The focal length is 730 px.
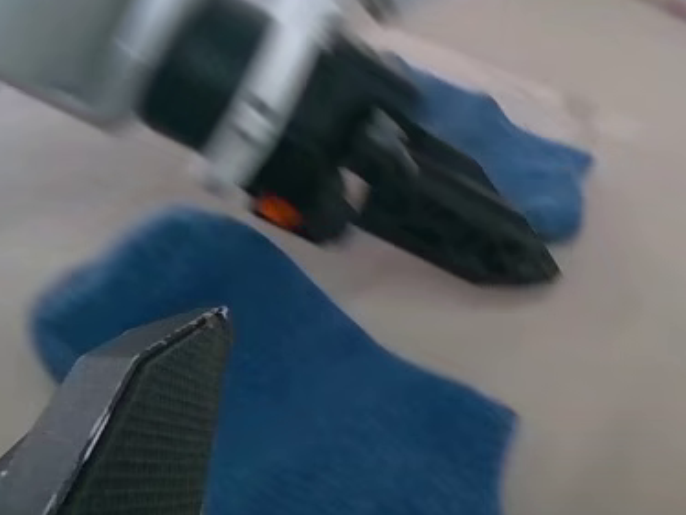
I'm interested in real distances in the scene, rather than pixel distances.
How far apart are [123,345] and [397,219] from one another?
0.543 ft

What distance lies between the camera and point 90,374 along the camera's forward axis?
0.08 m

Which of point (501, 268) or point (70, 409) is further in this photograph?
point (501, 268)

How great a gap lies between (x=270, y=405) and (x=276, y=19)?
0.11 meters

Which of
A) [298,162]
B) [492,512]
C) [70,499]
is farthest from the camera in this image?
[298,162]

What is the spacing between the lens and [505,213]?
247 millimetres

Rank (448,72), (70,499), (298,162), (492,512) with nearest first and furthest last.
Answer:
(70,499) < (492,512) < (298,162) < (448,72)

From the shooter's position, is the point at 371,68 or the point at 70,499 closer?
the point at 70,499

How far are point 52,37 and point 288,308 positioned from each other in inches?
3.86

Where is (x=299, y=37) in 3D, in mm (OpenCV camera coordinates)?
(-12, -61, 203)

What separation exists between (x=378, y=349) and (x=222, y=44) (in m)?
0.10

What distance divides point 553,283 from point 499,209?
3.5 cm

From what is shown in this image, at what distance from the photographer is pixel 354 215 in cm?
24.0

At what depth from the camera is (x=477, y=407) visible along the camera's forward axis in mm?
198

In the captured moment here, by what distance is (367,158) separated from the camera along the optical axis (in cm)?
22.4

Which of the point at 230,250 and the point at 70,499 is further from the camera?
the point at 230,250

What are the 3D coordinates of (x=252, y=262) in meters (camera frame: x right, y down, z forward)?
(-0.028, 0.002, 0.230)

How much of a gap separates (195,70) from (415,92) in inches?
2.87

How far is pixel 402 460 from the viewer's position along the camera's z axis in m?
0.18

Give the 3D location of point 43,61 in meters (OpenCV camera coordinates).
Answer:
(-0.078, -0.052, 0.197)

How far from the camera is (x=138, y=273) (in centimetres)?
22.5

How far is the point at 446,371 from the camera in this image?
21.9 cm

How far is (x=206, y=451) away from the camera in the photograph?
3.65 inches
